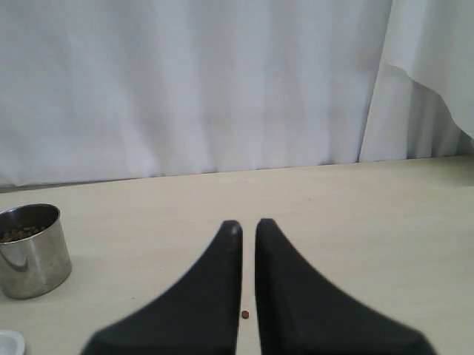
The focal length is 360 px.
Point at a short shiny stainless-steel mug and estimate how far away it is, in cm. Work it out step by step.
Location: (35, 262)
Edge pixels: (35, 204), (35, 296)
Apparent span = 296 - 204 = 92 px
Actual span ~ 11.1 cm
Depth = focal length * actual span / apparent span = 360 * 11.1 / 92 = 43.4 cm
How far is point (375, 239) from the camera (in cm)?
49.1
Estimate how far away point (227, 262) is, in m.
0.087
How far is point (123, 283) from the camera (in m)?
0.428
